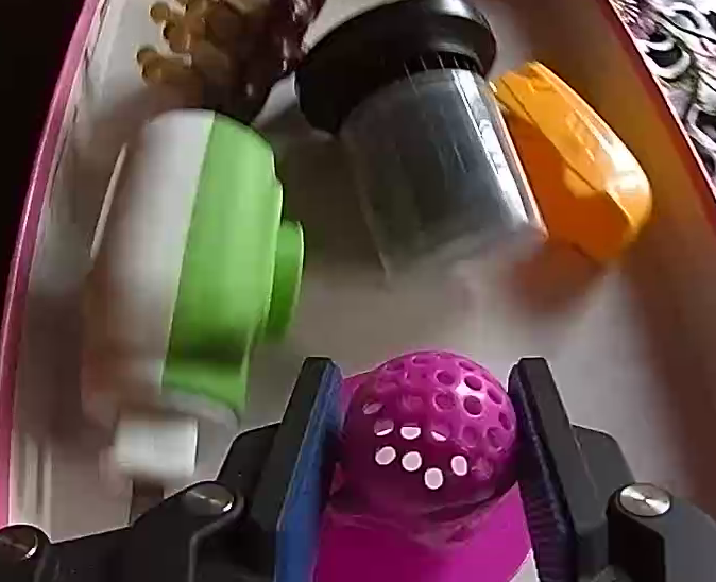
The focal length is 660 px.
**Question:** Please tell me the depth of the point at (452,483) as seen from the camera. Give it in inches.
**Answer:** Somewhere near 3.8 inches.

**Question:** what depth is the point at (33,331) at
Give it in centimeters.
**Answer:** Roughly 13.4 centimeters from the viewpoint.

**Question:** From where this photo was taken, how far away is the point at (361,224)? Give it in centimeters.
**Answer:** Around 18.6 centimeters.

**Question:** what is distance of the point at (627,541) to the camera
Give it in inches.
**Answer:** 2.9 inches, roughly.

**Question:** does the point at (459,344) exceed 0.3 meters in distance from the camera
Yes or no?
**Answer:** no

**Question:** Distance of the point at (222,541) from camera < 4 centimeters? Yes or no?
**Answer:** no

